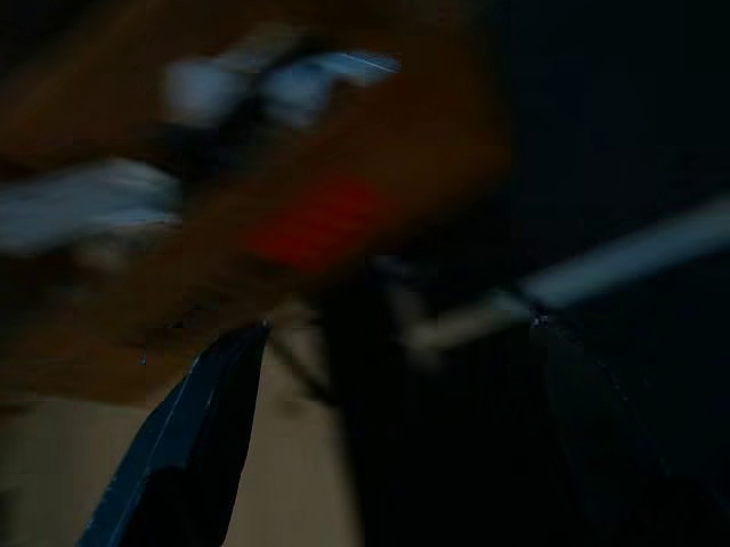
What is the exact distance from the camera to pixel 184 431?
0.071 m

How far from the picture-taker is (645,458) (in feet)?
0.227

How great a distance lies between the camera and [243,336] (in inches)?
3.67

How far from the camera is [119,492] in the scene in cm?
6.2

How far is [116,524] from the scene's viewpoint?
0.191 feet

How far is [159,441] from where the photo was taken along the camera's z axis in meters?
0.068

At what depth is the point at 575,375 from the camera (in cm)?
8.7

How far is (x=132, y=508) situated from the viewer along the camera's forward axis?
0.198 ft
